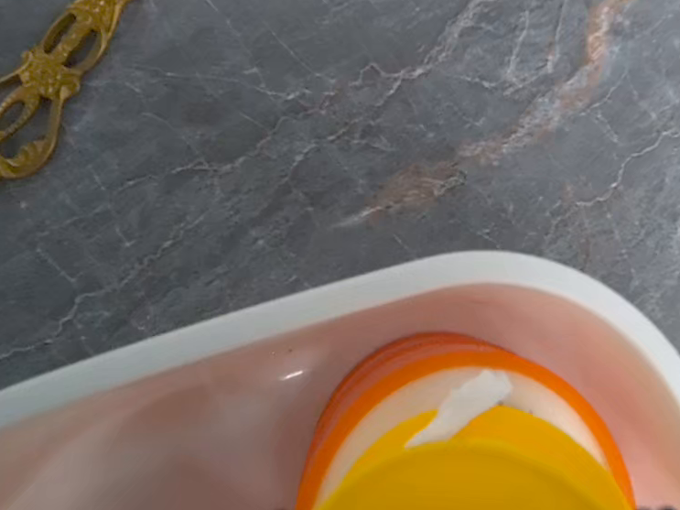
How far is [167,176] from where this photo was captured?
18.3 centimetres

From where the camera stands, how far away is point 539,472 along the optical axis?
79mm

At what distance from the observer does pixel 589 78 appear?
7.10 inches

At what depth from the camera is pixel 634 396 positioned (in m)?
0.120

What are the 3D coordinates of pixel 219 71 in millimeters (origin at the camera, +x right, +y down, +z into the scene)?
(-33, -50, 183)

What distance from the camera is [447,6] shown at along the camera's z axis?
18.2 cm

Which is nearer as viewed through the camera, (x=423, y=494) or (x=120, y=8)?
(x=423, y=494)

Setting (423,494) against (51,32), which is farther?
(51,32)

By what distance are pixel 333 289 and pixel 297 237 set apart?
67 millimetres

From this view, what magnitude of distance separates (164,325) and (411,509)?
0.374ft

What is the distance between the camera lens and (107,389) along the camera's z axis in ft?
0.382

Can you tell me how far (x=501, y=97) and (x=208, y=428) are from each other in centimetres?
11.9

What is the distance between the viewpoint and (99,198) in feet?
0.601

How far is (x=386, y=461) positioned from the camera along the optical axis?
0.082 meters

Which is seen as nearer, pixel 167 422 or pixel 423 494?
pixel 423 494

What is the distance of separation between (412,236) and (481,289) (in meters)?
0.065

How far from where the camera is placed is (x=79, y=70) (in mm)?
182

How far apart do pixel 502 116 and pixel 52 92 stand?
0.125 meters

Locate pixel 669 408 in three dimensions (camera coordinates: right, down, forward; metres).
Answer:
(0.065, 0.029, 0.114)

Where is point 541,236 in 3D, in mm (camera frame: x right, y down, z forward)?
(62, -5, 179)
